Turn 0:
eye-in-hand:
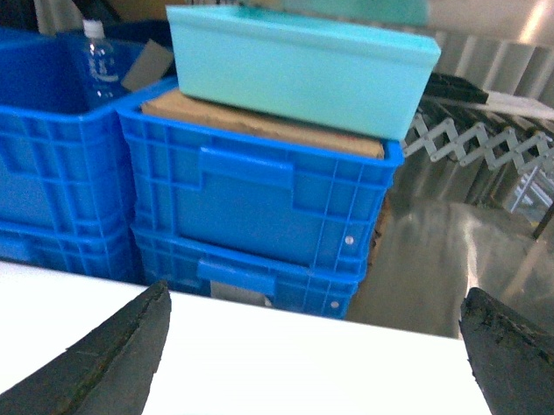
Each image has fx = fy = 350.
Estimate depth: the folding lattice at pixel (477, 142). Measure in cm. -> About 125.5 centimetres.
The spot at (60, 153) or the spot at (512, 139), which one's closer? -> The spot at (60, 153).
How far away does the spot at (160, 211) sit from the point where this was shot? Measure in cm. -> About 44.6 centimetres.
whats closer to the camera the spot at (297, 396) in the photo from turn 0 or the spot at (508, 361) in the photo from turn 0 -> The spot at (508, 361) in the photo from turn 0.
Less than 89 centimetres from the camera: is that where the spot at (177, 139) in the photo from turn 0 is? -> Yes.
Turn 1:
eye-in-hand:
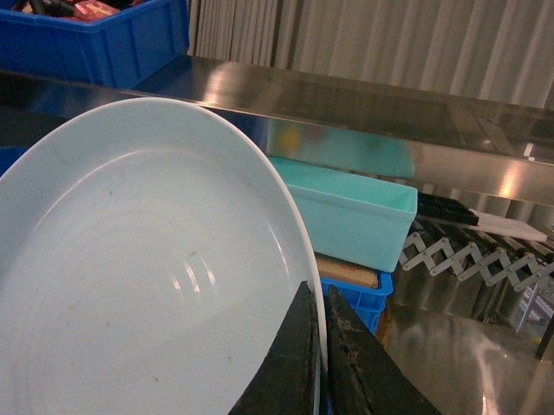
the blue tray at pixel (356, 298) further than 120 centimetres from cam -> No.
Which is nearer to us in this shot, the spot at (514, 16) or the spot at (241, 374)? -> The spot at (241, 374).
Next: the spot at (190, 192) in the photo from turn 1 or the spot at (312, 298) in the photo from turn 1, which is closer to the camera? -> The spot at (312, 298) in the photo from turn 1.
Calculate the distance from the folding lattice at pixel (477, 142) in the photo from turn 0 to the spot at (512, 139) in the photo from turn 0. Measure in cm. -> About 11.6 centimetres.
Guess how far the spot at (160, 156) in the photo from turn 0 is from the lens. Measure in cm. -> About 40.5 centimetres.
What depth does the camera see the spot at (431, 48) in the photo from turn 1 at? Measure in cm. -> About 200.2 centimetres.
